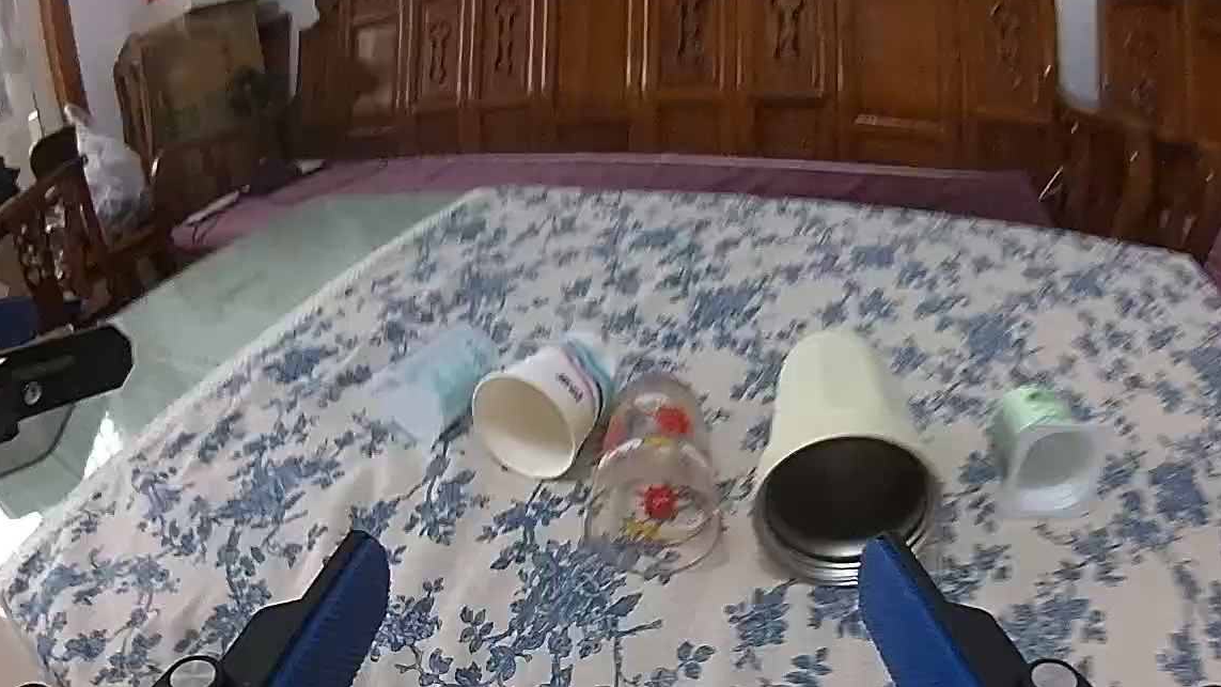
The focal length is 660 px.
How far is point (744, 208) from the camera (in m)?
0.757
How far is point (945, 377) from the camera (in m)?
0.439
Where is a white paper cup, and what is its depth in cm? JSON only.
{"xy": [535, 409], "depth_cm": 38.0}
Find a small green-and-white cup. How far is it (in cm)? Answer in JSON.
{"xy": [1044, 442], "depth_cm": 29.8}
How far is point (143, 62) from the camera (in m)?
1.412
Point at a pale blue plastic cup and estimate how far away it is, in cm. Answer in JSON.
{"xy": [439, 378], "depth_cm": 42.8}
